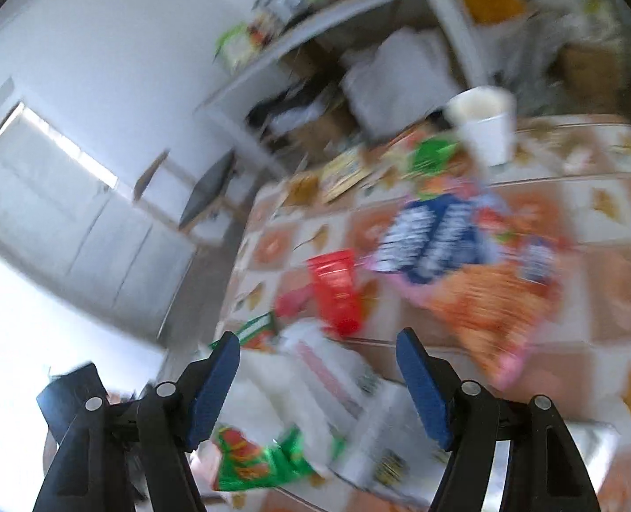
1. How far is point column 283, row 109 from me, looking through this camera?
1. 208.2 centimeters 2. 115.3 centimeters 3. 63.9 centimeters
2
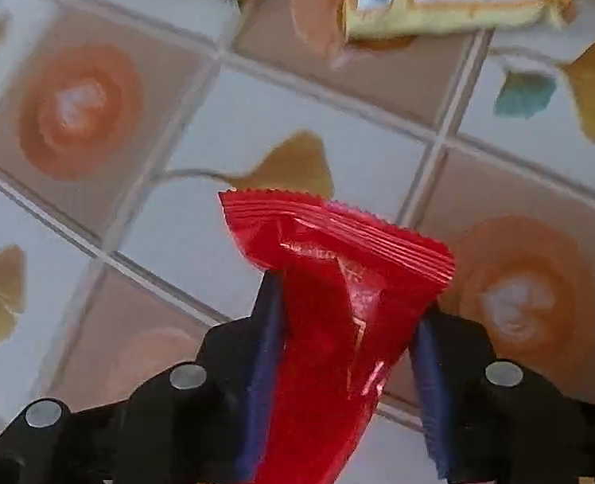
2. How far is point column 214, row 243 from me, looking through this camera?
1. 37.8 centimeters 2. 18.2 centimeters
2
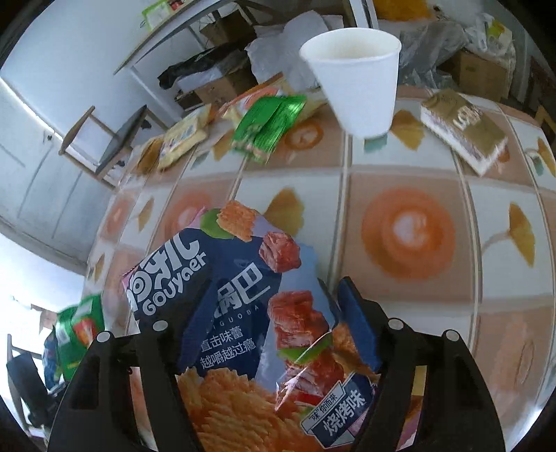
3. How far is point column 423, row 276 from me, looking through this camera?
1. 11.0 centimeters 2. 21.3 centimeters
1
